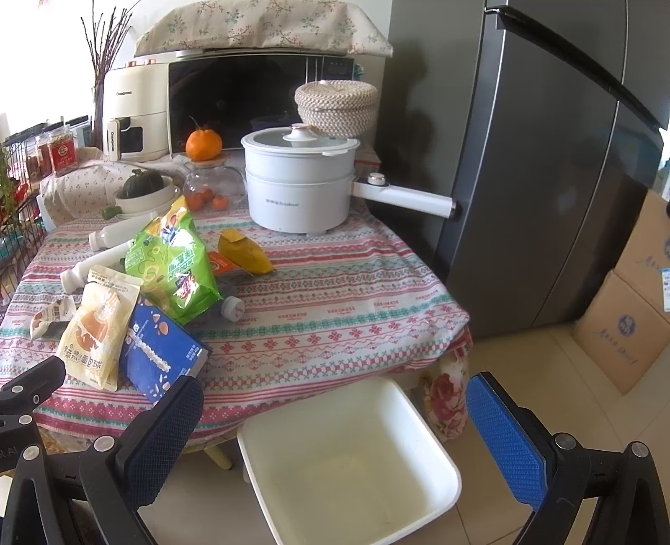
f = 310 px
- pixel [189, 260] camera depth: 15.0 inches.
- pixel [406, 100] camera distance: 29.8 inches.
- line length pixel [189, 260] to pixel [223, 90]: 19.0 inches.
- Euclidean distance pixel [289, 462] to pixel [240, 88]: 31.2 inches.
- Euclidean distance pixel [114, 350] to pixel [406, 100]: 34.5 inches.
- pixel [179, 95] z-depth: 22.8 inches.
